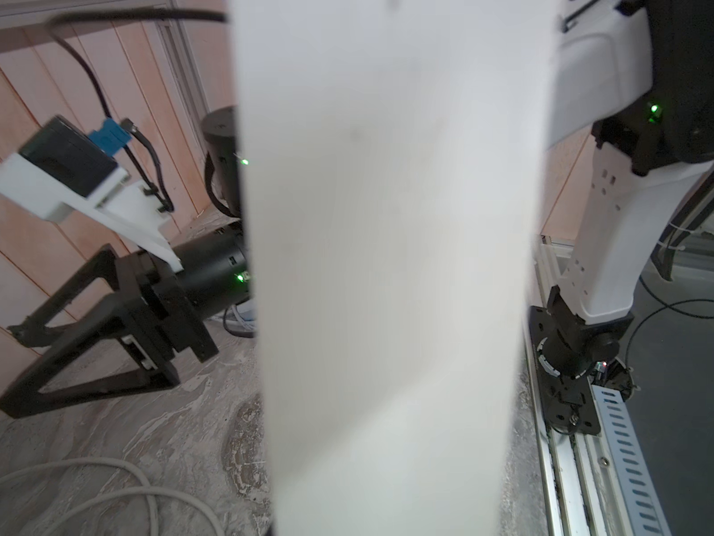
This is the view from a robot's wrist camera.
**Question:** How far is the spot at pixel [32, 182] from me, looking through this camera?
**Answer:** 14.4 centimeters

**Question:** For this image, determine the depth of the spot at pixel [105, 485].
**Answer:** 36.0 centimeters

**Question:** Figure out the depth difference between the spot at pixel [45, 76] and the closer spot at pixel [229, 466]
**Answer:** 7.4 centimeters

**Question:** Need the closer of the spot at pixel [60, 203] and the spot at pixel [537, 431] to the camera.
**Answer:** the spot at pixel [60, 203]

